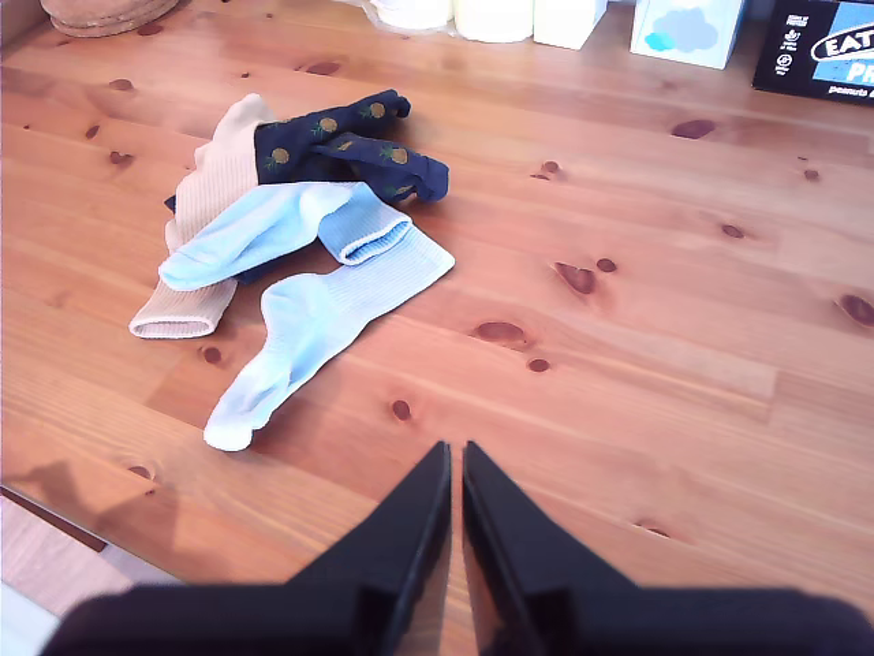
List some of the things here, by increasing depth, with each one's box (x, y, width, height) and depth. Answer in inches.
- light blue sock: [205, 227, 250, 224], 18.3 in
- light blue sock: [158, 182, 253, 109], 19.2 in
- navy pineapple sock: [311, 133, 138, 69], 20.3 in
- beige ribbed sock: [130, 94, 146, 245], 20.4 in
- black snack box: [752, 0, 122, 107], 21.8 in
- white container: [631, 0, 113, 68], 24.0 in

